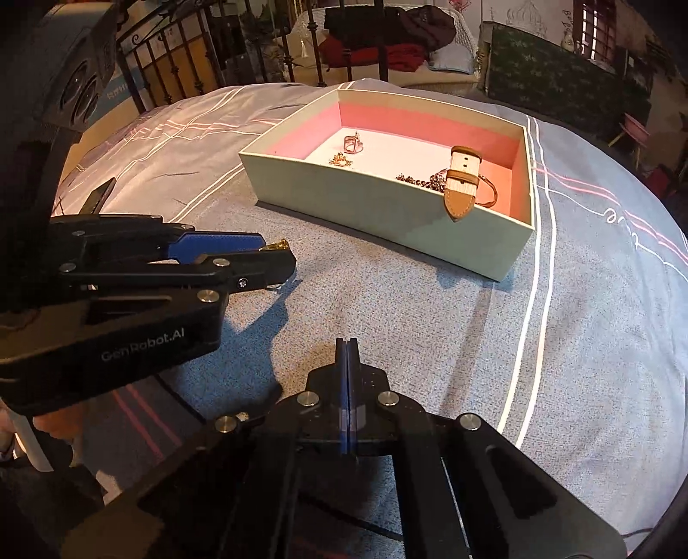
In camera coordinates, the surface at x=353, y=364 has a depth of 0.10 m.
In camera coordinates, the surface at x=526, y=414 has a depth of 0.09 m.
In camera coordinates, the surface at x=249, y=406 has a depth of 0.11 m.
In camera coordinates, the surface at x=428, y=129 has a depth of 0.23 m.
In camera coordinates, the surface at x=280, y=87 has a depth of 0.47 m.
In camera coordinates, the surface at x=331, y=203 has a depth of 0.17 m.
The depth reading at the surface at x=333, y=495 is 0.09 m.
